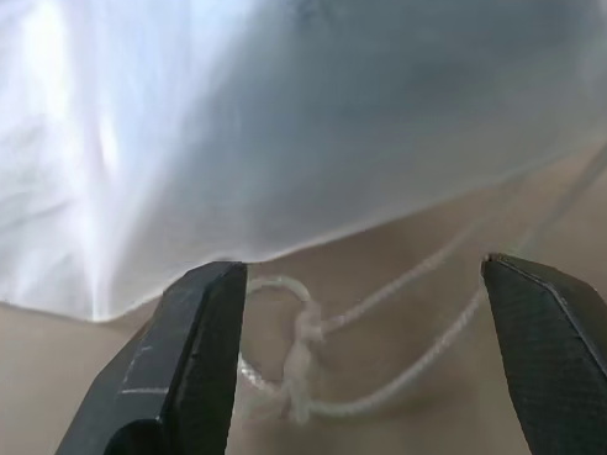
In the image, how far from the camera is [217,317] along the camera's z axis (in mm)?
77

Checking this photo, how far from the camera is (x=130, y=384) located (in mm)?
62

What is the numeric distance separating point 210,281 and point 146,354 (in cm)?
1.8

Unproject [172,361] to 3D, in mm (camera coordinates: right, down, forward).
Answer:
(-17, 18, 64)

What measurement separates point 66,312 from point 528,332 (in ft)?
0.321

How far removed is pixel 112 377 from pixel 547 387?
63 mm

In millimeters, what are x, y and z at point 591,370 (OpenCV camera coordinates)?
(38, 19, 62)

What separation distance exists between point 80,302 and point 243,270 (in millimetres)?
47

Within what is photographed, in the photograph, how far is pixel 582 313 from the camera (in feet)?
0.223

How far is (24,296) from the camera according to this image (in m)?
0.114

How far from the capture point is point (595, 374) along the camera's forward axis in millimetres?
61

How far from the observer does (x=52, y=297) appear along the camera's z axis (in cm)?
11.4

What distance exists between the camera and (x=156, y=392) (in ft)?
0.198

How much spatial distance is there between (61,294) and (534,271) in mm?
102

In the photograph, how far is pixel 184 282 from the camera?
0.081 m

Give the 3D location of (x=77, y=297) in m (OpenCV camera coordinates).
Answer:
(-0.053, 0.016, 0.114)

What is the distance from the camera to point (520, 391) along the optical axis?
0.081 metres
